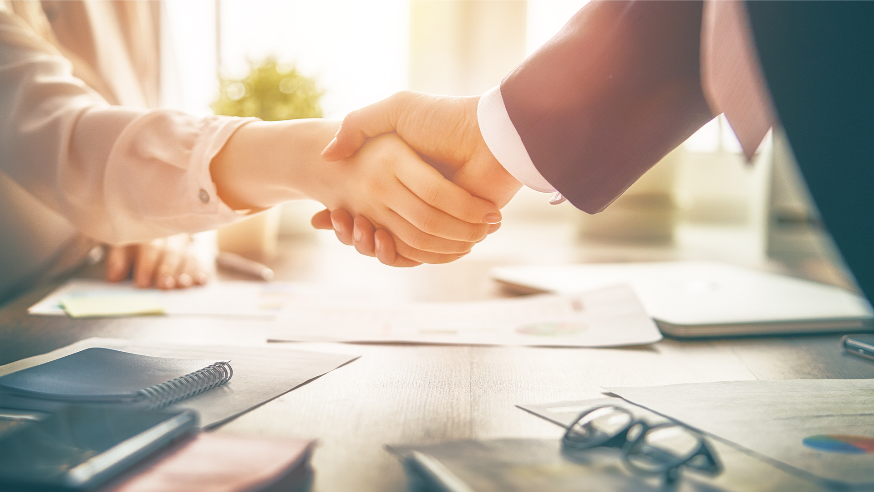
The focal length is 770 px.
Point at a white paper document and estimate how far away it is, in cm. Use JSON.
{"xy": [477, 320], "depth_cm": 60.1}
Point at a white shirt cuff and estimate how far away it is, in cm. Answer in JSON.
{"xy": [508, 141], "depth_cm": 50.1}
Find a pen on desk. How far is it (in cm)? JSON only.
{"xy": [244, 265], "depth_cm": 84.2}
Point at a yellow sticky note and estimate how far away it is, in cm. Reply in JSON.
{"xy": [112, 304], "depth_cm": 62.4}
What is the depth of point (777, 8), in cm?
34.0
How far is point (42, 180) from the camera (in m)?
0.580
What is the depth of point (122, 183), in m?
0.566
